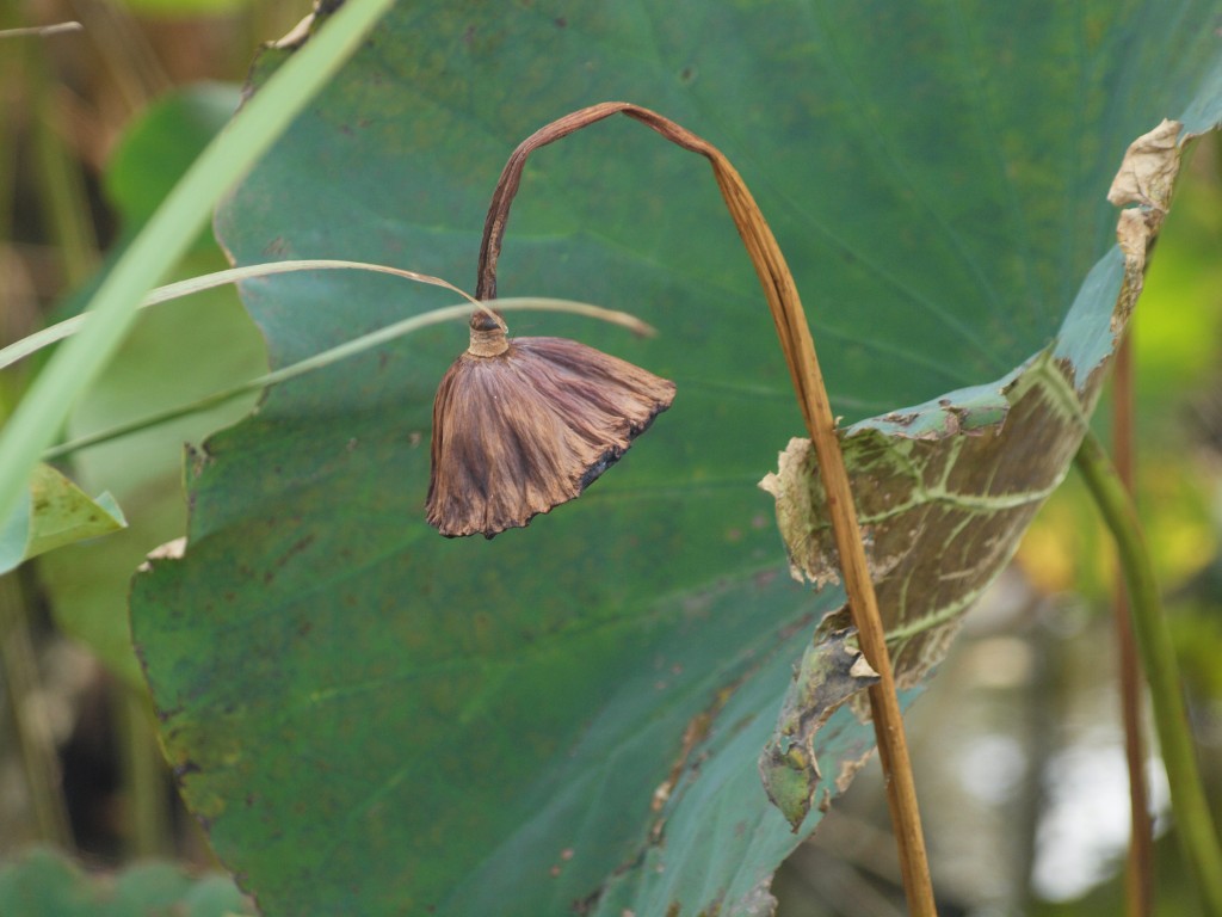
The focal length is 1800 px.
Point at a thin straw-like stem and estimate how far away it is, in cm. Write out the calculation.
Location: (337, 356)
Endpoints: (43, 454), (634, 317)
Apparent size = √((634 − 43)² + (454 − 317)²) = 607 px
Real size ≈ 21.0 cm
Distance from the camera = focal length × real size ÷ apparent size = 1800 × 21.0 ÷ 607 = 62.3 cm
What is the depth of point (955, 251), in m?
0.762
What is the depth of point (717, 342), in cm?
76.0
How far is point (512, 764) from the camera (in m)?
0.729
